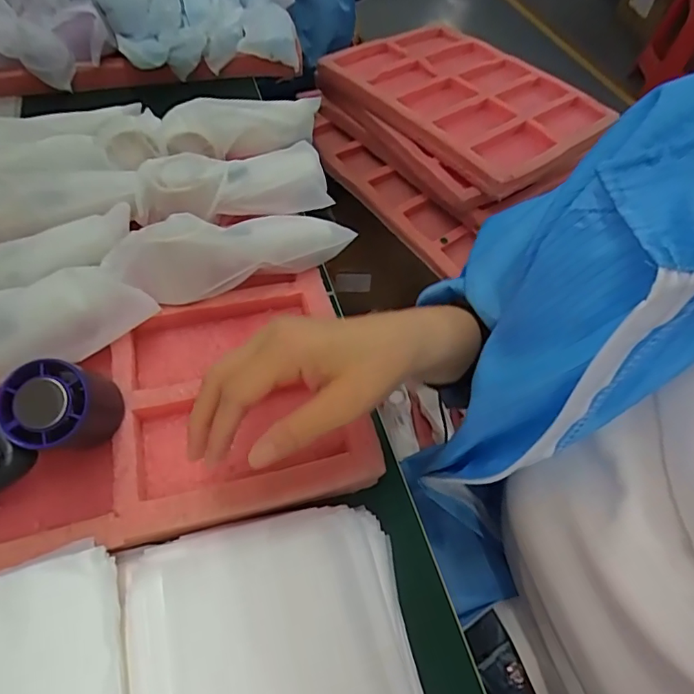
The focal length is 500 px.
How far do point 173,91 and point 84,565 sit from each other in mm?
623

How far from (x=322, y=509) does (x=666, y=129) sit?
0.277m

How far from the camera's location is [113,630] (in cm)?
26.2

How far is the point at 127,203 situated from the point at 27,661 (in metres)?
0.336

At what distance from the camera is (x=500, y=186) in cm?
73.9

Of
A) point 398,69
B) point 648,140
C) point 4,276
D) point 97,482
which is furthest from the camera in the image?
point 398,69

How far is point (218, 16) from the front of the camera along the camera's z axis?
2.130 feet

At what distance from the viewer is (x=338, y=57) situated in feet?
2.950

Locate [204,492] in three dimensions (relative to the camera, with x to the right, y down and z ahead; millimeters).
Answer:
(-91, 92, 314)

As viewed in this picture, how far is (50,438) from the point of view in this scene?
0.285 metres

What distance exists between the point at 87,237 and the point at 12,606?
260 mm

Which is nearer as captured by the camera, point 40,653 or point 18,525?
point 40,653

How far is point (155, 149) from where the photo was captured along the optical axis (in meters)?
0.464

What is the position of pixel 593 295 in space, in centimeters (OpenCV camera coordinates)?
(12.2, -2.6, 24.5)

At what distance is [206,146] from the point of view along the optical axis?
500mm

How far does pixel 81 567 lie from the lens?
27.7cm

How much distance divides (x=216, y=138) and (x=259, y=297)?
199 millimetres

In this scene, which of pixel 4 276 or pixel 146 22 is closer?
pixel 4 276

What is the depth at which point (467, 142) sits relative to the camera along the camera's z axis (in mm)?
785

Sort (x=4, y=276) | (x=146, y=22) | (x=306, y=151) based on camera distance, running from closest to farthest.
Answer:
(x=4, y=276) → (x=306, y=151) → (x=146, y=22)

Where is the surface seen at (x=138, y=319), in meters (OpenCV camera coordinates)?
(-0.158, -0.021, 0.375)

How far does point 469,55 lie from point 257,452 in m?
1.023

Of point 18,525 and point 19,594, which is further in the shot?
point 18,525
